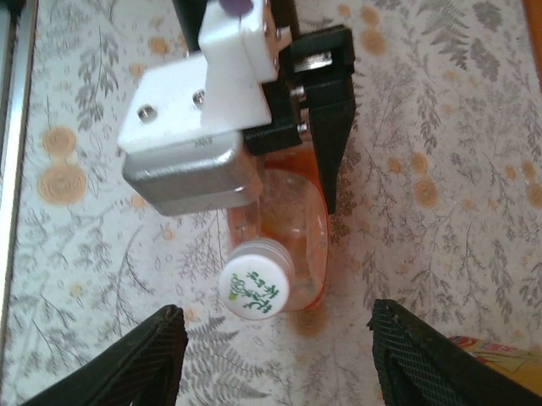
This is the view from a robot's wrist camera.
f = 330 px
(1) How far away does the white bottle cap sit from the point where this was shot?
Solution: 13.1 cm
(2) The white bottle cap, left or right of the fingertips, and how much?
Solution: 0.9 cm left
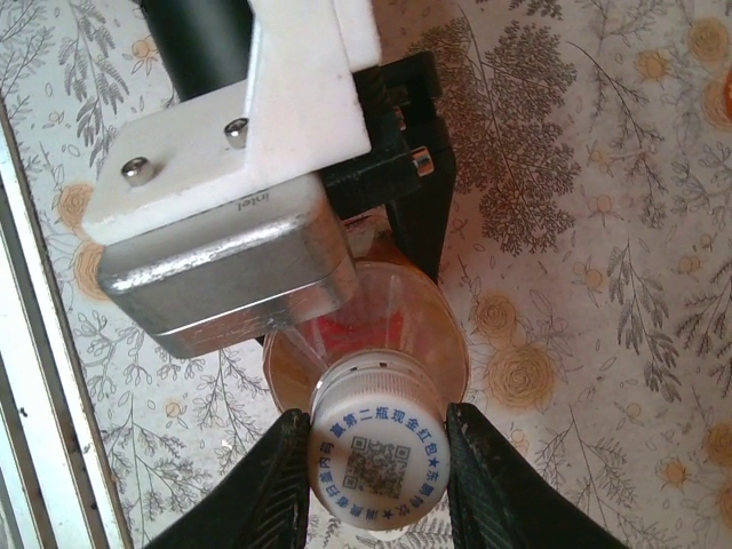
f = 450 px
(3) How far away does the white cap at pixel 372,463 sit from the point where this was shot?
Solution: 9.0 cm
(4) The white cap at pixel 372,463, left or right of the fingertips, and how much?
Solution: 0.1 cm left
